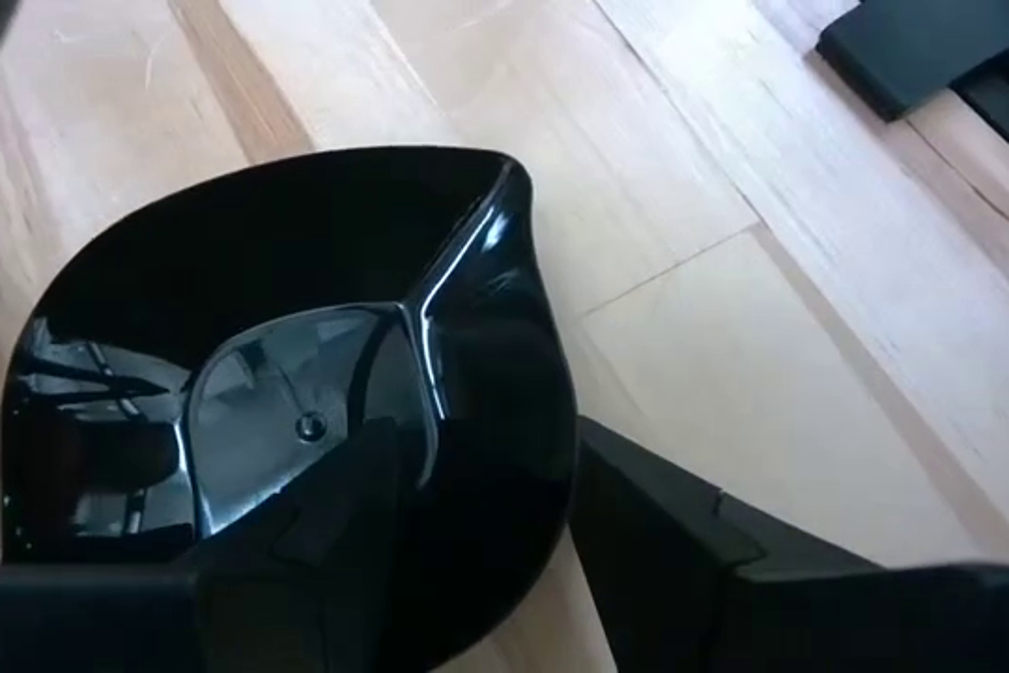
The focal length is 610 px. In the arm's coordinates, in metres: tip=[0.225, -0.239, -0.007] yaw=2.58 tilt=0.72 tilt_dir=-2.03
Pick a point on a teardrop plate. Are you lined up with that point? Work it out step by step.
Teardrop plate: at (292, 430)
Where the gripper would land if lowered straight down: (482, 448)
Gap right in the picture ≈ -0.032 m
Gap up in the picture ≈ 0.001 m
Picture right, in the arm's axes = (cos(yaw), sin(yaw)) = (cos(2.58), sin(2.58)) = (-0.846, 0.533)
Picture up, in the arm's axes = (-sin(yaw), cos(yaw)) = (-0.533, -0.846)
Move = gap right · picture right + gap up · picture up = -0.032 · (-0.846, 0.533) + 0.001 · (-0.533, -0.846) = (0.027, -0.018) m
New position = tip + move = (0.225, -0.239) + (0.027, -0.018) = (0.252, -0.257) m
Length of the move = √(0.027² + (-0.018)²) = 0.032 m
Lined up (within 0.02 m)? 0.032 ≥ 0.02, so no
